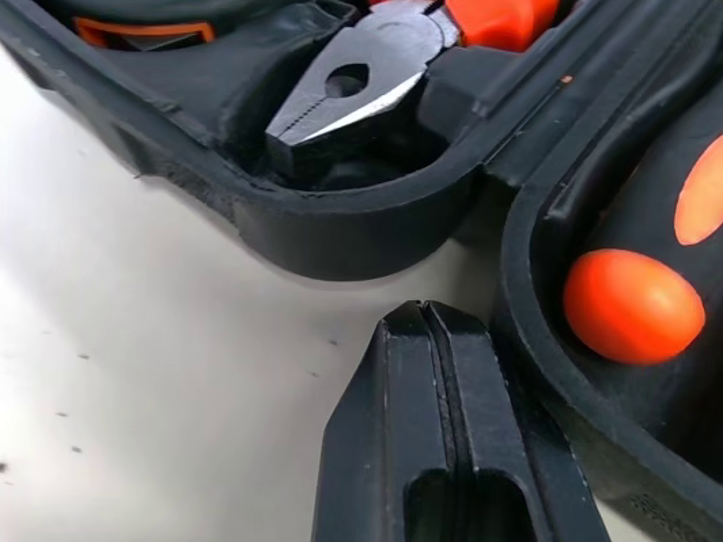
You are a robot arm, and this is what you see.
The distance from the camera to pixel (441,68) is 9.7 cm.
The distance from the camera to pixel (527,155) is 8.7 cm.
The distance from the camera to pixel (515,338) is 6.9 cm.
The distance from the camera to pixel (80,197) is 11.7 cm.
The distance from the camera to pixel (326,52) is 10.1 cm.
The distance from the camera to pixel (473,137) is 8.8 cm.
